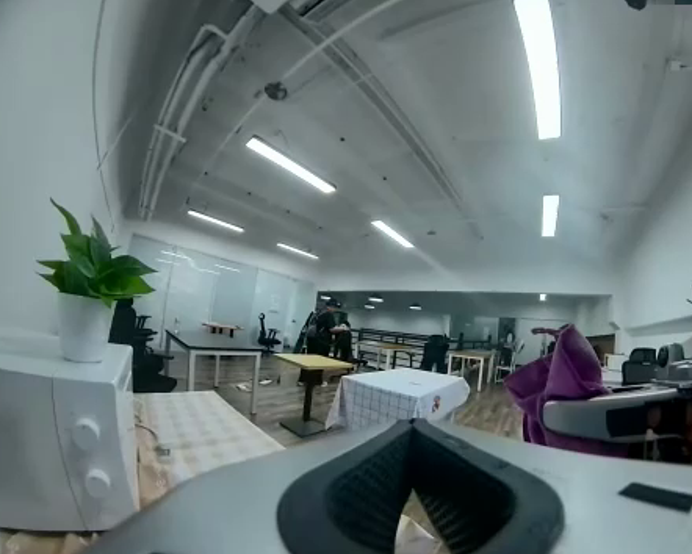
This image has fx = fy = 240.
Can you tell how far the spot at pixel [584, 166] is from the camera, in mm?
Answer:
Maybe 1864 mm.
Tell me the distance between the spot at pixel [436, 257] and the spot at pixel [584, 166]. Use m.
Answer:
It's about 3.335 m.
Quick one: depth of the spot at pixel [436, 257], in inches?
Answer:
The spot at pixel [436, 257] sits about 193.7 in away.
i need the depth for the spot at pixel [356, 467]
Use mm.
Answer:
61 mm or so.
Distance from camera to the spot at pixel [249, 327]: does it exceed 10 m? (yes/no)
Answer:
No.
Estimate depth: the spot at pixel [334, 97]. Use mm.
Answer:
Depth: 2520 mm.
